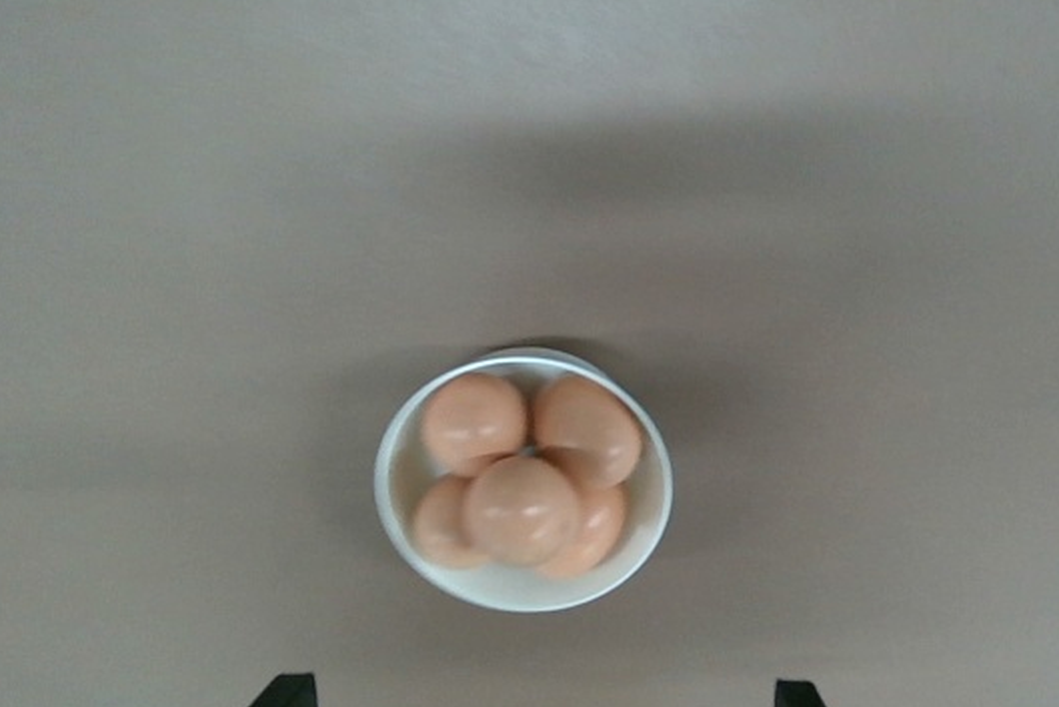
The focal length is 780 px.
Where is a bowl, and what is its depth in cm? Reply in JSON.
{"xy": [527, 589], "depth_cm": 34.6}
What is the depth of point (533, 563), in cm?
30.7
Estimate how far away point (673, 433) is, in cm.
35.9
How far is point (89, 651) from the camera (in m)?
0.403
